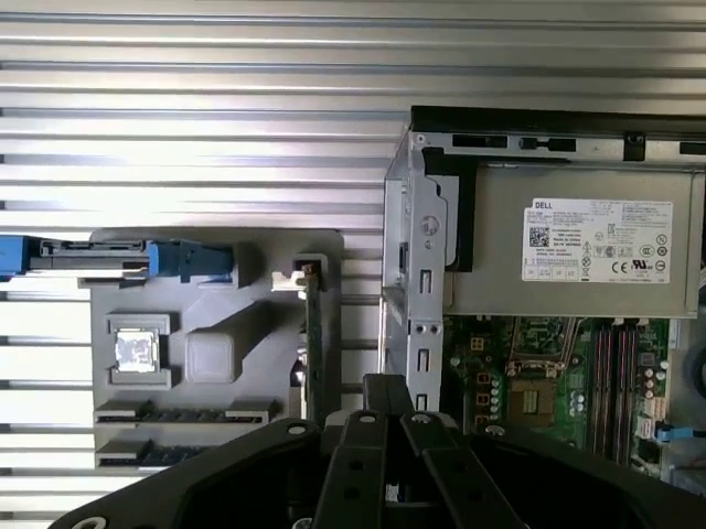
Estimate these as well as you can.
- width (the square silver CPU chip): 3.6 cm
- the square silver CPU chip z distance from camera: 36.2 cm
